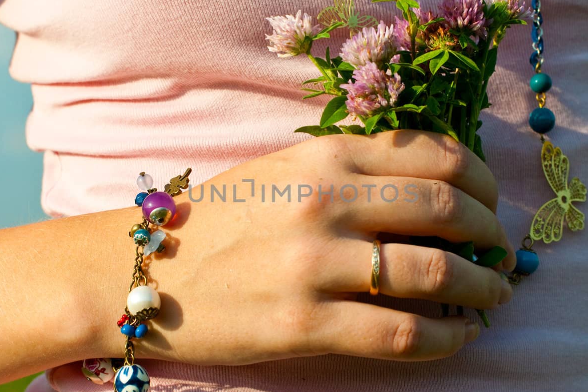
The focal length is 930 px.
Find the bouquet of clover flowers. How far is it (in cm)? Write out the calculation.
Location: (410, 69)
Edges: (298, 12), (506, 251)
Size in the image = √((506 − 298)² + (251 − 12)²) = 317 px
Actual size ≈ 12.2 cm
Depth = focal length × actual size ÷ size in the image = 930 × 12.2 ÷ 317 = 35.8 cm
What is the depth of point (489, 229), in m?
0.362
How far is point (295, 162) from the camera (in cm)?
35.5
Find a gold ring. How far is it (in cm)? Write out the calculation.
Location: (375, 268)
Edges: (374, 294), (376, 239)
Size in the image = √((376 − 374)² + (294 − 239)²) = 55 px
Actual size ≈ 2.0 cm
Depth = focal length × actual size ÷ size in the image = 930 × 2.0 ÷ 55 = 33.8 cm
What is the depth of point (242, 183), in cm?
36.3
